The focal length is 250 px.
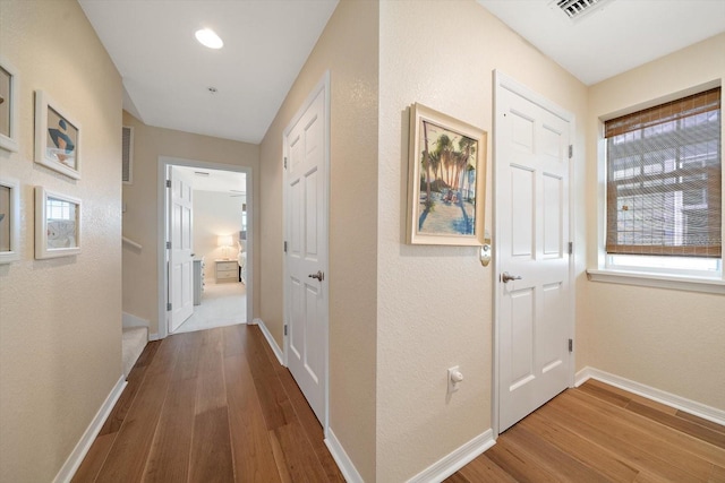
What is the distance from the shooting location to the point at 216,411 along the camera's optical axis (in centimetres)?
167

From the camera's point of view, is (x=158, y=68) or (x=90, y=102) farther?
(x=158, y=68)

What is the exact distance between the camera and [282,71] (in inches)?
75.1

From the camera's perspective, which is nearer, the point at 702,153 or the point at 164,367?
the point at 702,153

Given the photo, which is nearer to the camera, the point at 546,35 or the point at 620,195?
the point at 546,35

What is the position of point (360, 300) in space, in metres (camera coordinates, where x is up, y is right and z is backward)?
(-0.27, -0.01, -1.13)

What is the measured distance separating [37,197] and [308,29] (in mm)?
1591

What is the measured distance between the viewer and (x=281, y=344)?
7.83 ft

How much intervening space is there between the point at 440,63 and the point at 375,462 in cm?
181

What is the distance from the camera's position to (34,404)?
1012mm

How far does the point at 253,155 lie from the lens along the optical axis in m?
3.35

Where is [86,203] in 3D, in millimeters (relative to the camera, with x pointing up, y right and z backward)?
(227, -1628, -1465)

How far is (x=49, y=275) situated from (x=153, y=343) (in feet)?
6.77

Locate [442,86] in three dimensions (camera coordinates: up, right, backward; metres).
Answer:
(0.75, 0.39, -1.20)

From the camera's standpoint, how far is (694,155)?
1.66 metres

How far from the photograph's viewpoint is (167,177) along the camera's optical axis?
2912 mm

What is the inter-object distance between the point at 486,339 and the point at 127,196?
12.0ft

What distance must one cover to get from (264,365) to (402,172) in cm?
216

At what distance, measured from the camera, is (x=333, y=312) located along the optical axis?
1374 mm

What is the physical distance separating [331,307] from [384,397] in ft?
1.74

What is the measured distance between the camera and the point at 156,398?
1789 millimetres

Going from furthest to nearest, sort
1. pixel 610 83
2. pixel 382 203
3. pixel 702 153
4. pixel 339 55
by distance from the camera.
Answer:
pixel 610 83 > pixel 702 153 > pixel 339 55 > pixel 382 203

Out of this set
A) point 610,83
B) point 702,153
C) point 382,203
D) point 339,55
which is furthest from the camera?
point 610,83
